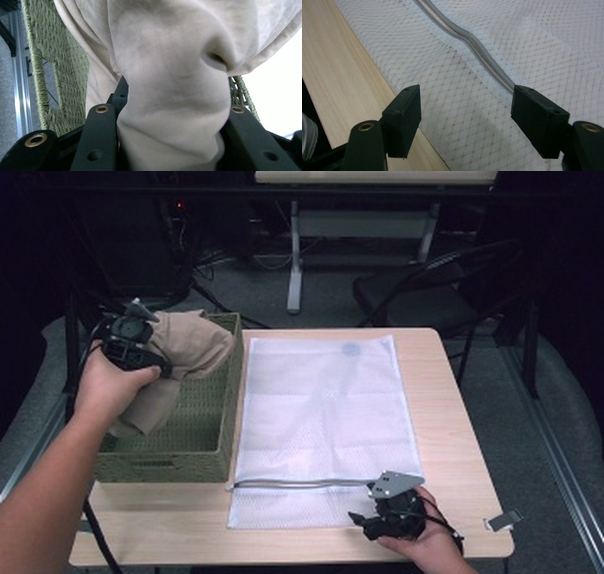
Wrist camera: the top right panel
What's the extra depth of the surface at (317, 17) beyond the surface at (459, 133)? 5 centimetres.
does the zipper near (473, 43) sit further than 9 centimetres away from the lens Yes.
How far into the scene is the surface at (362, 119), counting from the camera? 12 centimetres.
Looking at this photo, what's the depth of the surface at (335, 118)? 12 centimetres.
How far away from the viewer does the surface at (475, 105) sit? 13 centimetres.
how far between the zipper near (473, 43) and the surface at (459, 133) 9 centimetres.
